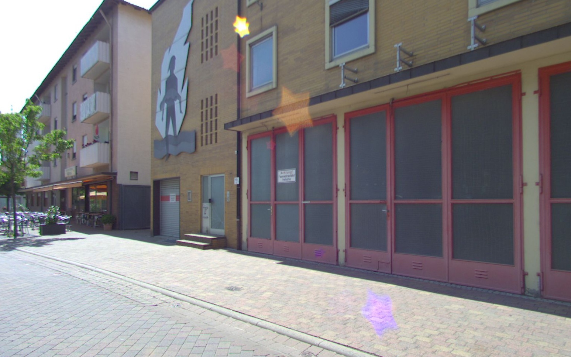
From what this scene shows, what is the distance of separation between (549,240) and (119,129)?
20.6 meters

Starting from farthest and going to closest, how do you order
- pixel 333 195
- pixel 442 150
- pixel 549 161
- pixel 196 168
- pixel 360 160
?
pixel 196 168, pixel 333 195, pixel 360 160, pixel 442 150, pixel 549 161

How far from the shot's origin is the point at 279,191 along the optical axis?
1009 centimetres

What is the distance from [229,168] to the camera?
39.2 feet

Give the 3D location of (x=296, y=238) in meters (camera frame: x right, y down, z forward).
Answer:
(0.30, 1.51, 9.46)

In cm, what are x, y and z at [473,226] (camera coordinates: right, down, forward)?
(325, 80, 627)

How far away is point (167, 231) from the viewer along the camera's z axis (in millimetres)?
16099

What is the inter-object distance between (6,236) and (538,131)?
2044cm

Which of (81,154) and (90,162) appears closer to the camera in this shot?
(90,162)

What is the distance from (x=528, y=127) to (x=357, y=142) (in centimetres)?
333

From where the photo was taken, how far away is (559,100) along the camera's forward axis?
17.8ft

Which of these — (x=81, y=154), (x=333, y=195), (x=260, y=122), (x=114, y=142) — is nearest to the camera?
(x=333, y=195)

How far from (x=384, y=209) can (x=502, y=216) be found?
219cm

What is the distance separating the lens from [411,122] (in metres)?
7.30

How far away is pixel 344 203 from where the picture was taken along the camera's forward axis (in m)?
8.35

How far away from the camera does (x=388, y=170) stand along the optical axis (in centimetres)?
749

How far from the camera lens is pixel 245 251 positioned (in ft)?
36.4

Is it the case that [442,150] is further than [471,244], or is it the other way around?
[442,150]

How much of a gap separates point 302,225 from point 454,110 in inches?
174

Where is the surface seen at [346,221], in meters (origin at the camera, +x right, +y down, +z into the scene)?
(1.39, 0.94, 8.26)

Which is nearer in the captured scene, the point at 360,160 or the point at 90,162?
the point at 360,160

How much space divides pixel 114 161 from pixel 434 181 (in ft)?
61.1

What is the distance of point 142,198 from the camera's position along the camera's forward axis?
2121 centimetres
